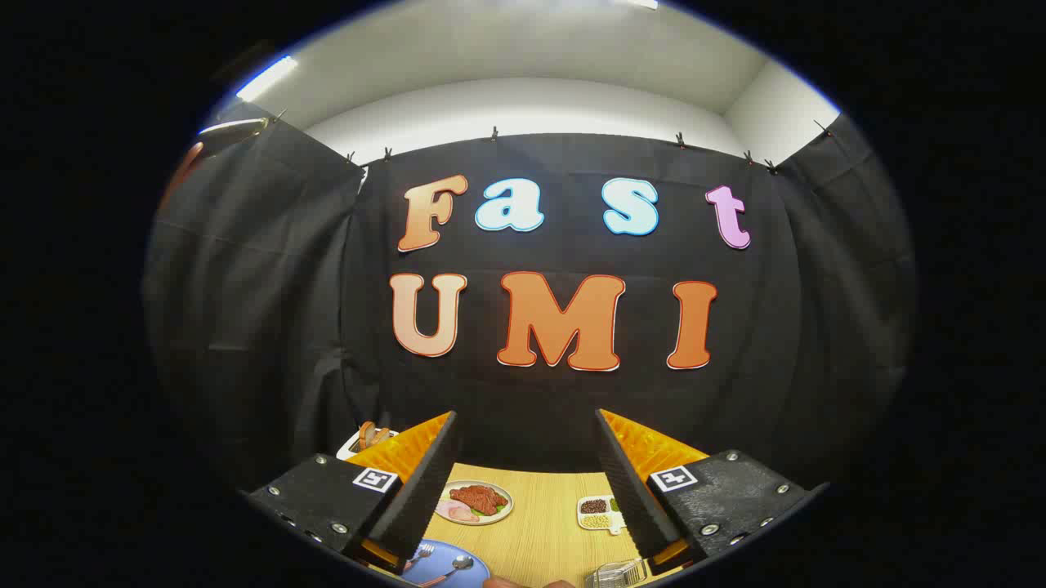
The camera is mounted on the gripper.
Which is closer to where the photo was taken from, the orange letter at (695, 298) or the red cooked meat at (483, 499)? red cooked meat
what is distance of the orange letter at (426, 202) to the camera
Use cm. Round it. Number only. 85
